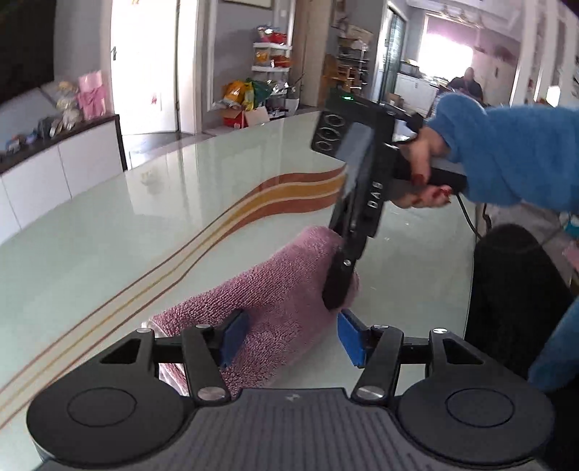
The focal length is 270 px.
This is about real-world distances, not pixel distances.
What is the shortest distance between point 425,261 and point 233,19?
254.9cm

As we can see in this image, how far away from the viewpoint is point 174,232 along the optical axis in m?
0.345

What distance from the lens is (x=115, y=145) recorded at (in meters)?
1.249

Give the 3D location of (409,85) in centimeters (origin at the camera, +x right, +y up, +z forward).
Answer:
(214.5, 296.7, 399.1)

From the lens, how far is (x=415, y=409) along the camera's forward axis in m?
0.053

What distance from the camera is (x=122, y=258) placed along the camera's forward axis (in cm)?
29.6

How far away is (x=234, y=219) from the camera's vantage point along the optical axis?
1.239ft

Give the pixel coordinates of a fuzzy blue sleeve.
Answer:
(507, 156)

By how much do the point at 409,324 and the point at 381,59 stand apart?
4.647 m

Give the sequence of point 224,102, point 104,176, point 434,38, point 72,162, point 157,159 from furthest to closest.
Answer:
1. point 434,38
2. point 224,102
3. point 104,176
4. point 72,162
5. point 157,159

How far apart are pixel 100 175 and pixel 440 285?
166.5cm

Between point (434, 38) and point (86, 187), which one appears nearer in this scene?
point (86, 187)

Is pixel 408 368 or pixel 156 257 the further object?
pixel 156 257

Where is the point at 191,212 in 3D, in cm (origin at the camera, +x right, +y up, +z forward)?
(-15.0, 5.3, 38.5)

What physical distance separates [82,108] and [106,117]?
22.6cm

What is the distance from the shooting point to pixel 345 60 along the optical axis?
320.7 cm

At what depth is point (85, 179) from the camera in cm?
116.7

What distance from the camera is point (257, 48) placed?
2.085m
